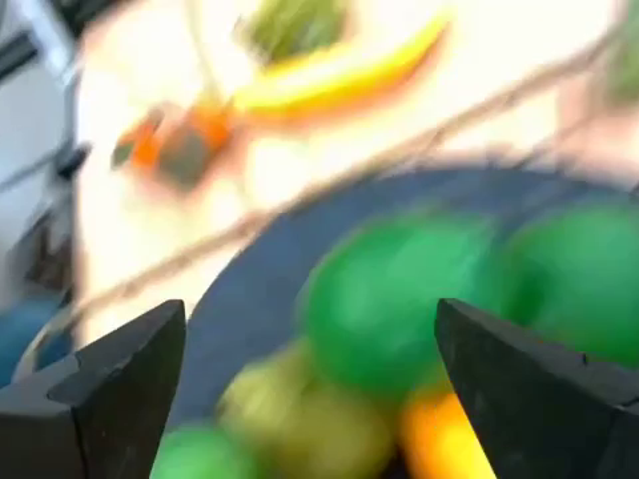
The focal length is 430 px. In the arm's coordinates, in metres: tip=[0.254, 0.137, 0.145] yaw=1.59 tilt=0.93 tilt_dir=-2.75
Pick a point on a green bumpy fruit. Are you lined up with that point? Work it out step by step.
Green bumpy fruit: at (587, 281)
Where the gripper would land if it went straight down: (358, 352)
Offset right in the picture ≈ 0.079 m
Offset up in the picture ≈ 0.025 m
Picture right, in the arm's axes = (cos(yaw), sin(yaw)) = (cos(1.59), sin(1.59)) = (-0.019, 1.000)
Picture up, in the arm's axes = (-sin(yaw), cos(yaw)) = (-1.000, -0.019)
Move = offset right · picture right + offset up · picture up = 0.079 · (-0.019, 1.000) + 0.025 · (-1.000, -0.019) = (-0.027, 0.079) m
New position = tip + move = (0.254, 0.137) + (-0.027, 0.079) = (0.227, 0.216) m
Distance to move = √((-0.027)² + 0.079²) = 0.083 m
Lined up (within 0.02 m)? 0.083 ≥ 0.02, so no
